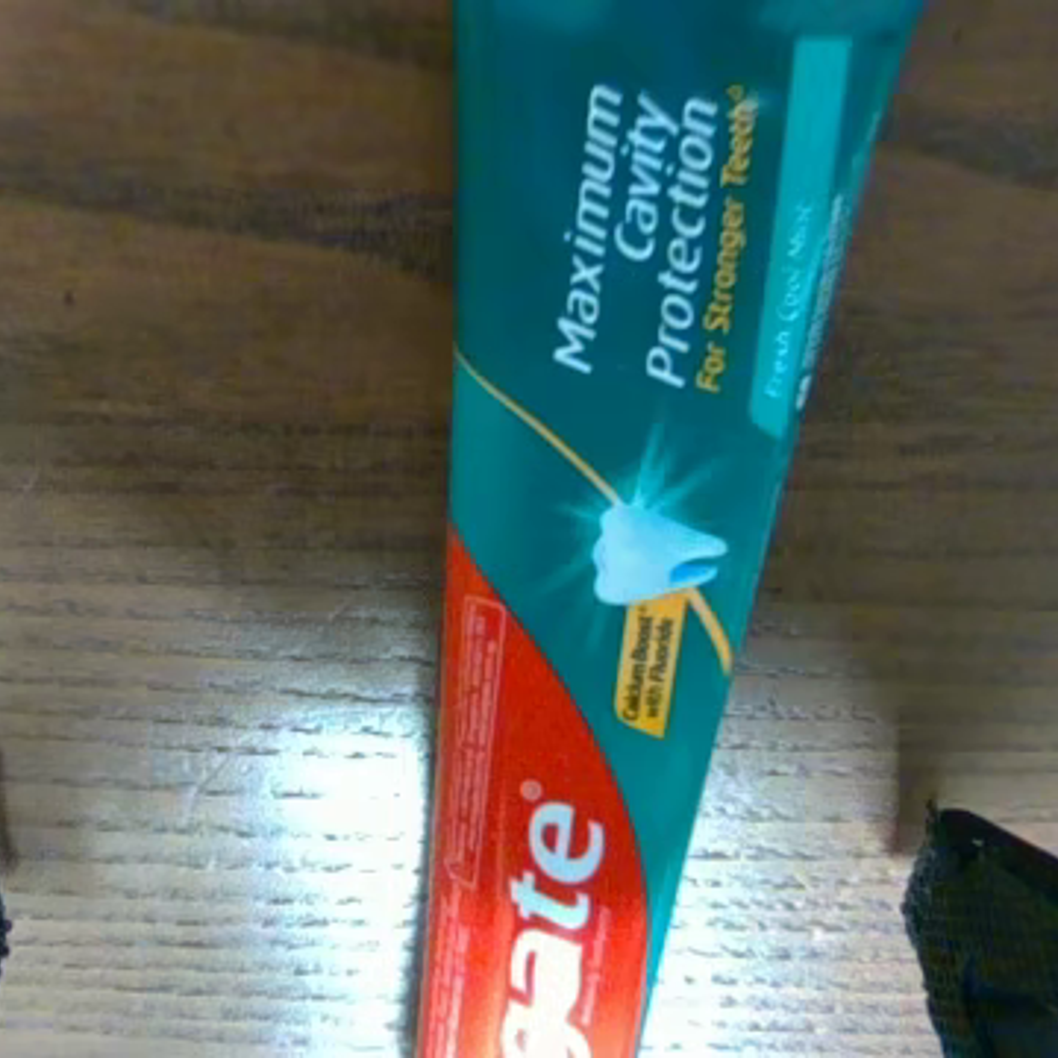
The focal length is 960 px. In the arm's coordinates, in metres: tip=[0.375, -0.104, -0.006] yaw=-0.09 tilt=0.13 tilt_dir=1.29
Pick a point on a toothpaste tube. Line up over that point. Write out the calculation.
Toothpaste tube: pixel (668, 121)
Going straight down, the gripper lands at: (426, 868)
Gap right in the picture ≈ 0.016 m
Gap up in the picture ≈ 0.069 m
Picture right, in the arm's axes = (cos(yaw), sin(yaw)) = (cos(-0.09), sin(-0.09)) = (0.996, -0.090)
Picture up, in the arm's axes = (-sin(yaw), cos(yaw)) = (0.090, 0.996)
Move = gap right × picture right + gap up × picture up = 0.016 × (0.996, -0.090) + 0.069 × (0.090, 0.996) = (0.022, 0.067) m
New position = tip + move = (0.375, -0.104) + (0.022, 0.067) = (0.397, -0.037) m
Distance to move = √(0.022² + 0.067²) = 0.071 m
Lined up already (within 0.02 m)? 0.071 ≥ 0.02, so no
